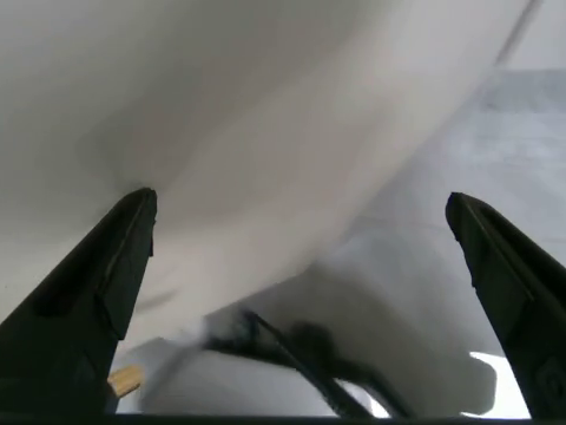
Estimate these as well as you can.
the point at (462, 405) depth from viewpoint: 65 cm
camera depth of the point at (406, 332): 68 cm
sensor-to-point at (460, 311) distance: 65 cm
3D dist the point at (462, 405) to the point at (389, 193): 38 cm
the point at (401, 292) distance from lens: 69 cm
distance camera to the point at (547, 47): 48 cm
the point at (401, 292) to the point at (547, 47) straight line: 42 cm
